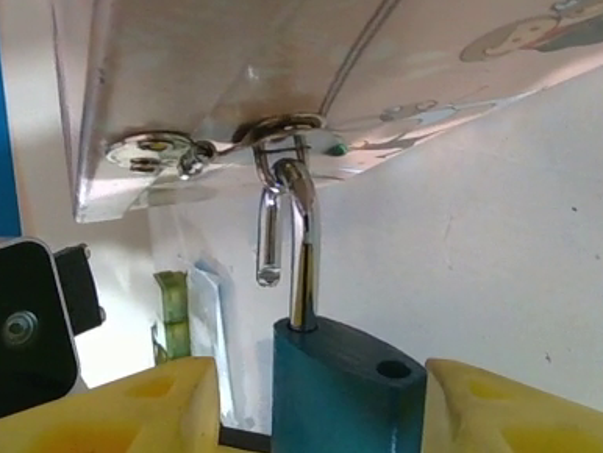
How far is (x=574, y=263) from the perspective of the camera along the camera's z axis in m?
0.118

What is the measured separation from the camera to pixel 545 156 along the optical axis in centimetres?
12.0

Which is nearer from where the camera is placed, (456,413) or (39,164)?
(456,413)

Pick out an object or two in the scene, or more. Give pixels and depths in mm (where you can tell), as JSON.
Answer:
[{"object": "hasp", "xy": [283, 135]}, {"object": "padlock", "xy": [346, 444], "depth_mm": 90}]

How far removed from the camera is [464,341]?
156 mm

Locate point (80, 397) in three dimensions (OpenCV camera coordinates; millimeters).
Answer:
(-28, 21, 79)

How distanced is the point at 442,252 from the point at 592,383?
1.98 inches

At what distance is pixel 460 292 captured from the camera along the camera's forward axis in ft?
0.506

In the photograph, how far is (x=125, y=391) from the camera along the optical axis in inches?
3.18

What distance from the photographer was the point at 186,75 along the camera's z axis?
0.063 meters

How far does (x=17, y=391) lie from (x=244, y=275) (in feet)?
0.623

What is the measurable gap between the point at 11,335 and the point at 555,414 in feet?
0.407

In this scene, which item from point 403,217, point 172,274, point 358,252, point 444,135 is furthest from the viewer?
point 172,274

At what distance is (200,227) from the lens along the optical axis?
0.426 meters

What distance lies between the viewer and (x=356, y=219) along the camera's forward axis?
201 mm

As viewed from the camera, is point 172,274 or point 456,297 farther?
point 172,274

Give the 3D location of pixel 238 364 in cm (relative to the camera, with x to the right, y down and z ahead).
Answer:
(-3.8, 8.3, 38.0)

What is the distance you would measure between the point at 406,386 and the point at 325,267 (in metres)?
0.147
